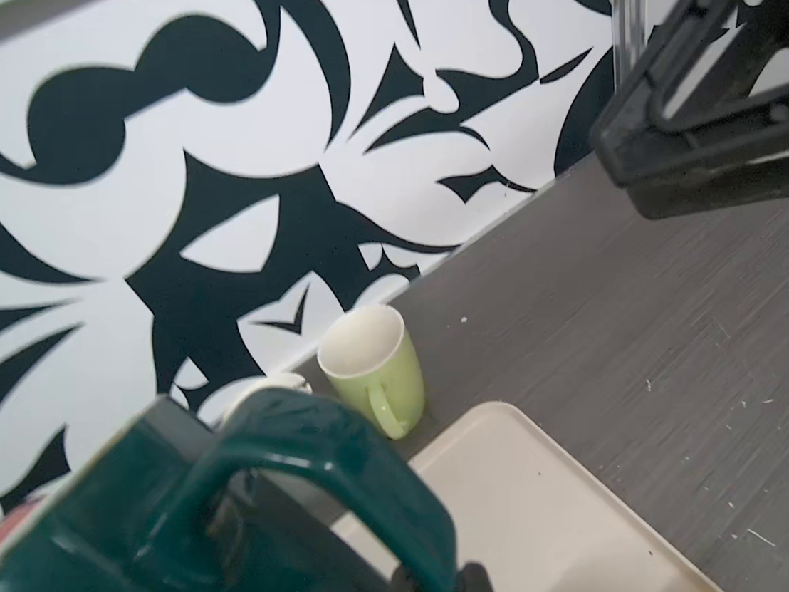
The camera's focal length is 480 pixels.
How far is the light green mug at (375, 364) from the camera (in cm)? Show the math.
Real size ≈ 12.1 cm
Edge pixels: (344, 316), (415, 425)
Apparent size = √((415 − 344)² + (425 − 316)²) = 130 px
Depth = focal length × real size ÷ apparent size = 480 × 12.1 ÷ 130 = 44.7 cm
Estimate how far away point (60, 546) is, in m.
0.07
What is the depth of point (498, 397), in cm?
47.4
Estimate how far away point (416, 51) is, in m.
0.57
